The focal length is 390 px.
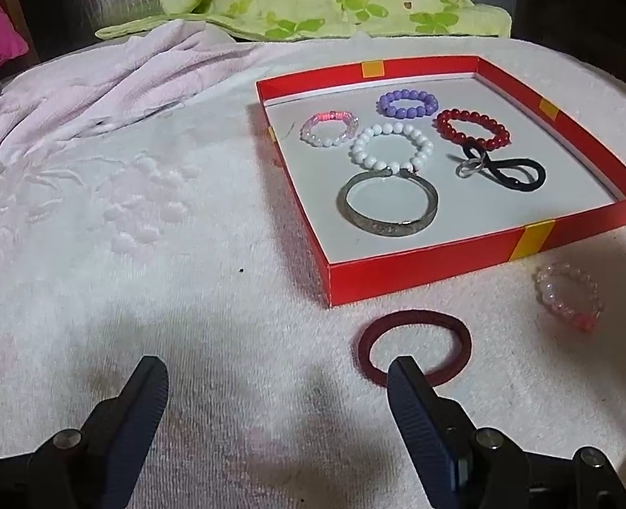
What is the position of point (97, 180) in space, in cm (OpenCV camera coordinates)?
(-20.1, -7.1, 31.7)

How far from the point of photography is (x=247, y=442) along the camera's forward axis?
15.4 cm

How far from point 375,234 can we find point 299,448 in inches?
5.14

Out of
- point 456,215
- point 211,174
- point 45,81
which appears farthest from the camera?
point 45,81

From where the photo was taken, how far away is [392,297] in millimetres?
203

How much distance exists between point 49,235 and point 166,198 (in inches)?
4.26

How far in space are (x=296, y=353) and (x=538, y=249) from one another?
0.158 m

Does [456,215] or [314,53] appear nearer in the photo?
[456,215]

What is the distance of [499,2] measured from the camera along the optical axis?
2.839 ft

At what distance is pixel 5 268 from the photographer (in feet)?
0.801

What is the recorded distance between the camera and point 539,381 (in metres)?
0.161

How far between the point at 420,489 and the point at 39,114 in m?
0.594

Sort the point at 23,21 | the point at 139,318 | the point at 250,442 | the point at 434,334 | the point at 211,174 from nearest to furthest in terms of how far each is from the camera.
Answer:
the point at 250,442
the point at 434,334
the point at 139,318
the point at 211,174
the point at 23,21

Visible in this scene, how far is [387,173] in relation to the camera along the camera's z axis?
26.5 centimetres

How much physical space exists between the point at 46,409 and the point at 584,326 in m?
0.303

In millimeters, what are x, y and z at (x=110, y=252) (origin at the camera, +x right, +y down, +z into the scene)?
(-141, -2, 244)

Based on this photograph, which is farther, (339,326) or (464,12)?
(464,12)

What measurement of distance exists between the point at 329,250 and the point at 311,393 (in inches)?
3.38

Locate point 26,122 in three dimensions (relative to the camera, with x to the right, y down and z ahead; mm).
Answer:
(-404, -195, 417)

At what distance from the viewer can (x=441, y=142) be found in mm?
295

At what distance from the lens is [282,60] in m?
0.506

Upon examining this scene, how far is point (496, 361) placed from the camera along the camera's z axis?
0.561ft

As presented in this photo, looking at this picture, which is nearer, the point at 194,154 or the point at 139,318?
the point at 139,318
